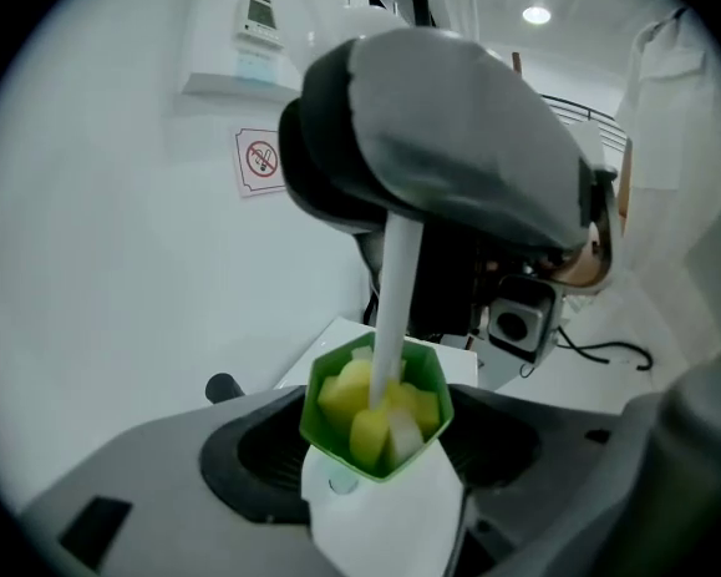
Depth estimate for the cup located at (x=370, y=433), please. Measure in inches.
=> I'd estimate 2.2 inches.
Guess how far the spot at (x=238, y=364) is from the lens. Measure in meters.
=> Estimated at 0.307 meters.
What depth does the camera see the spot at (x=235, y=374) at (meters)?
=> Estimated at 0.303 meters.
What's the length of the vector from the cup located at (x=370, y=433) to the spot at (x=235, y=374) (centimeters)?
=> Around 36.2 centimeters.
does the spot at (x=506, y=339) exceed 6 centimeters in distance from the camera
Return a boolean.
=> True
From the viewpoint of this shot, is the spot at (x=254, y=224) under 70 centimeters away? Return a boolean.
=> True
